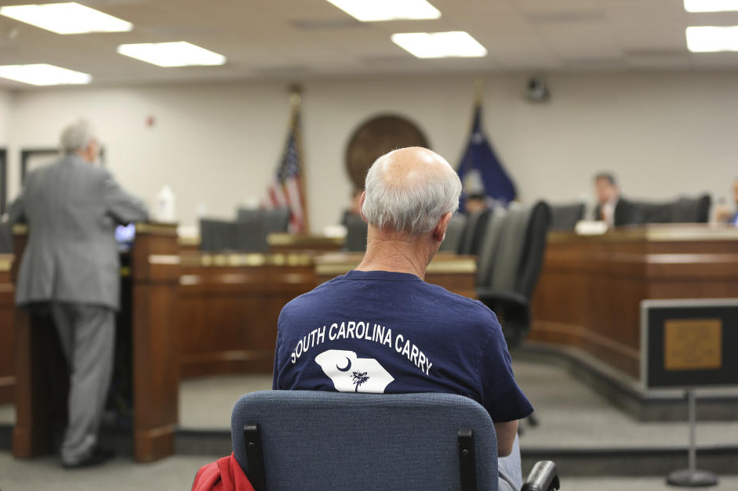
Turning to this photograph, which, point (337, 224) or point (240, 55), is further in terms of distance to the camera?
point (337, 224)

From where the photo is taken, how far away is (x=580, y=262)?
6.40m

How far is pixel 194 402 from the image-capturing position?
5016 millimetres

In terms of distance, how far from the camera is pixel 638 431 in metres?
4.25

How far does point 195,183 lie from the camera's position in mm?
11800

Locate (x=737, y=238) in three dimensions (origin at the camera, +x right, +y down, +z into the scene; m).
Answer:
(1.94, -0.04, 4.52)

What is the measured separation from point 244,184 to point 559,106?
430 centimetres

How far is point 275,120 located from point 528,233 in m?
7.94

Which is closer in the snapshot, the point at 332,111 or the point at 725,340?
the point at 725,340

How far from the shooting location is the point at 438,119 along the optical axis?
36.8 ft

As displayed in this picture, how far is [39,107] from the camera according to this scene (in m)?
12.4

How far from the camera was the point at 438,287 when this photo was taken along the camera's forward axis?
1540 millimetres

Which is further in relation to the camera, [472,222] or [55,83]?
[55,83]

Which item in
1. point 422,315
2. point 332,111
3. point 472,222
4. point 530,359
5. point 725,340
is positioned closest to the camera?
point 422,315

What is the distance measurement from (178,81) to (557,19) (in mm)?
5729

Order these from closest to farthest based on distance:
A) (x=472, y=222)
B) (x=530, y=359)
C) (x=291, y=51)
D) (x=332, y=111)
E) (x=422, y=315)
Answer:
(x=422, y=315)
(x=472, y=222)
(x=530, y=359)
(x=291, y=51)
(x=332, y=111)

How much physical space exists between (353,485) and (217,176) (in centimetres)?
1065

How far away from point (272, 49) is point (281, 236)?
11.7 feet

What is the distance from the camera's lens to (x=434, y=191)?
5.17ft

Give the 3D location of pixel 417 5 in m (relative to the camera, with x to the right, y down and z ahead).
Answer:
(0.42, -2.08, 7.46)

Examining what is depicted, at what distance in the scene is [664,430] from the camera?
4.30m

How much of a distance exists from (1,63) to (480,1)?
19.8ft

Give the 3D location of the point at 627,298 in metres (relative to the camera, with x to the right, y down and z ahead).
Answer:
(1.50, 0.31, 4.98)
